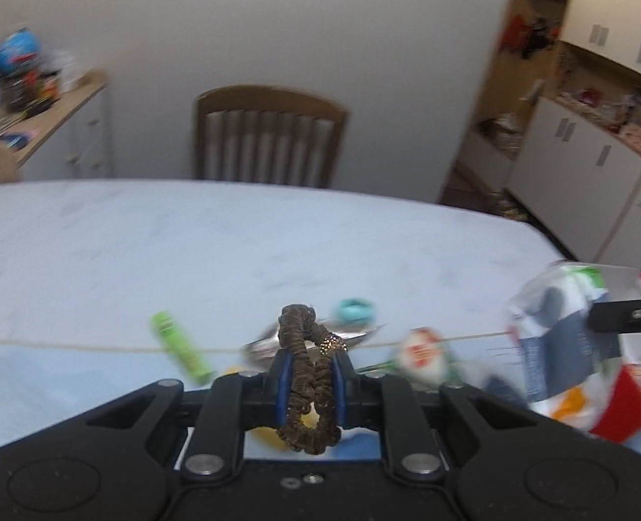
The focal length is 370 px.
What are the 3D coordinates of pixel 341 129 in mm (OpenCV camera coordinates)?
(63, -395, 1061)

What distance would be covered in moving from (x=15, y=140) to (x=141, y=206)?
0.38m

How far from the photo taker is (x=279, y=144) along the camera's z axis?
3.685 feet

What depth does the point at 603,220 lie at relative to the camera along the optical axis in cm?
172.3

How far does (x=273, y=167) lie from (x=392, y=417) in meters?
1.13

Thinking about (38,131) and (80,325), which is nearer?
(80,325)

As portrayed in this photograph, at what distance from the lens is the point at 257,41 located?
3.135ft

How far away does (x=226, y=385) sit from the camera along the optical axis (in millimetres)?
95

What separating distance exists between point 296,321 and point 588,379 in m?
0.18

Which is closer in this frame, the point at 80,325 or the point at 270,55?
the point at 80,325

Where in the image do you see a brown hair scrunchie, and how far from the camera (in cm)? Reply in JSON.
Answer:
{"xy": [305, 355], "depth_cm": 15.3}

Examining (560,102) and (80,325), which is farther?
(560,102)

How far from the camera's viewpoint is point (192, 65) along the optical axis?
0.95 metres

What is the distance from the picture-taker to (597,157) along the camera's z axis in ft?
5.63

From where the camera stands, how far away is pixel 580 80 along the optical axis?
6.491 ft

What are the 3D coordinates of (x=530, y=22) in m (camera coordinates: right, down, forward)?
(1.773, -2.025, 2.244)

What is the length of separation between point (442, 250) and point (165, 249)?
38.4cm

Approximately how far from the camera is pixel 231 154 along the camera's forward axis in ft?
3.56
